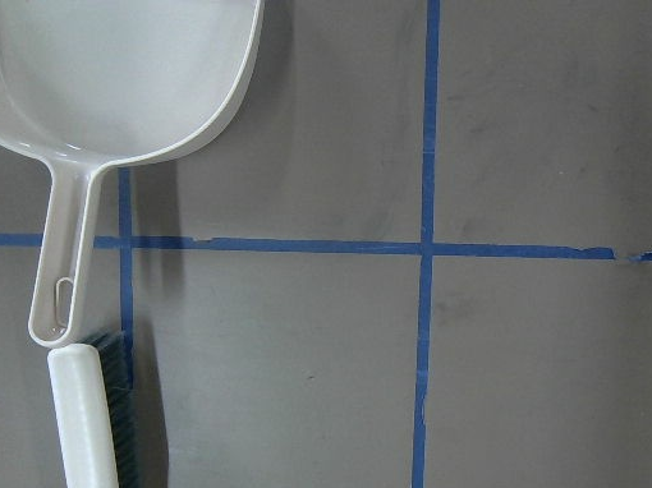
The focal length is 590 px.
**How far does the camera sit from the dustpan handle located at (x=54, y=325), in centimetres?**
Maybe 44cm.

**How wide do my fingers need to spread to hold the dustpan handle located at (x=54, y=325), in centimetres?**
Just about 3cm.

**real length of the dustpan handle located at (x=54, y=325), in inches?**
I'd guess 5in.

